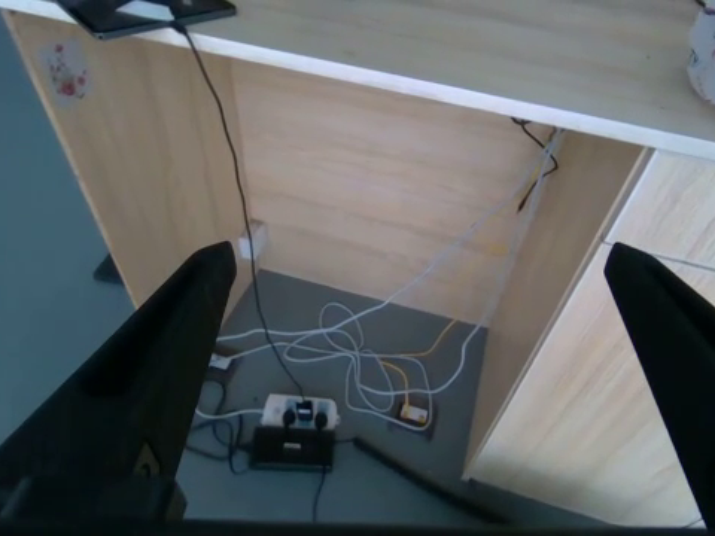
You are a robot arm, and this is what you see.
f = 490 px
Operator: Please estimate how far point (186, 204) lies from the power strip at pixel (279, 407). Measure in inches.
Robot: 20.4
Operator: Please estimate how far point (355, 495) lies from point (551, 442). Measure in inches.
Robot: 17.9
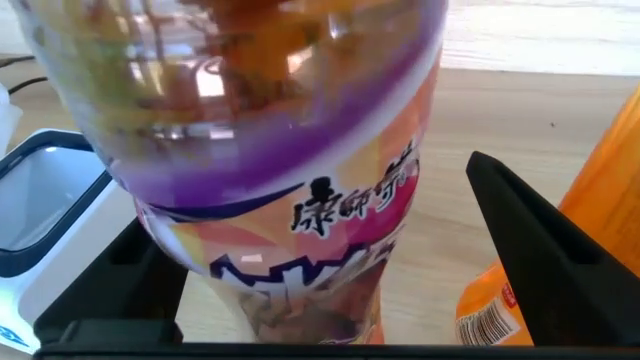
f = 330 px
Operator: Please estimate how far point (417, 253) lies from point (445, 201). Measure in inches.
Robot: 1.9
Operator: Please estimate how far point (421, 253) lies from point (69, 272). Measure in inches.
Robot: 7.5
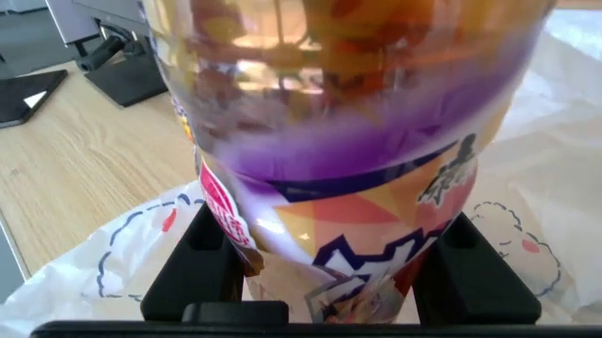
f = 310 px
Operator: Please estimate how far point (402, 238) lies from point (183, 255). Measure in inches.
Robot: 2.2
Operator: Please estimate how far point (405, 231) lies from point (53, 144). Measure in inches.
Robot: 18.8
